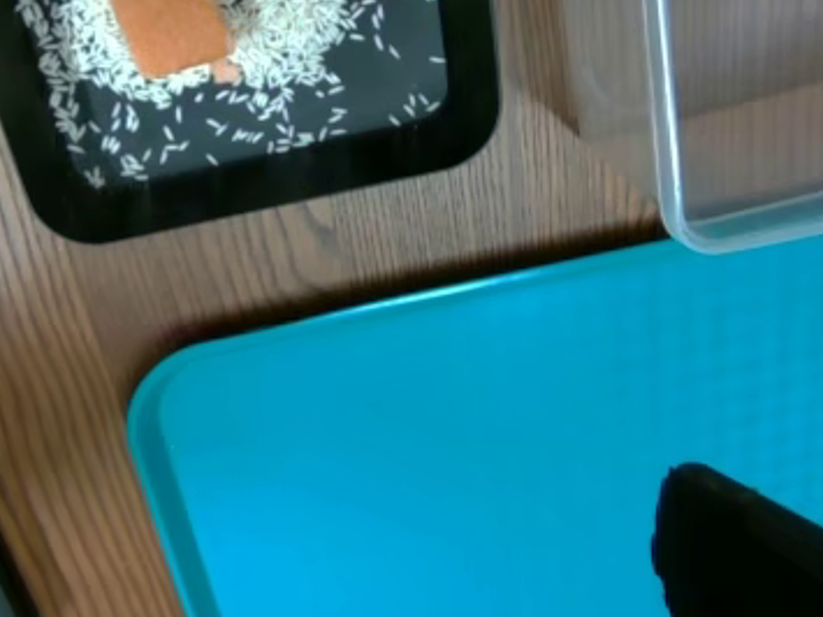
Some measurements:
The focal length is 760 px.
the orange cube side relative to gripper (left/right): left
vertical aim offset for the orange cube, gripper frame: up 0.8 inches
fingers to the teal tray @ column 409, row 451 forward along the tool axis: 9.1 inches
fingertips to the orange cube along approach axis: 8.5 inches
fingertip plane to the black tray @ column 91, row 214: 8.7 inches
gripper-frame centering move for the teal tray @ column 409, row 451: right 2.2 inches, down 8.2 inches
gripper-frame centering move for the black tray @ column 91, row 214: left 3.5 inches, down 2.6 inches
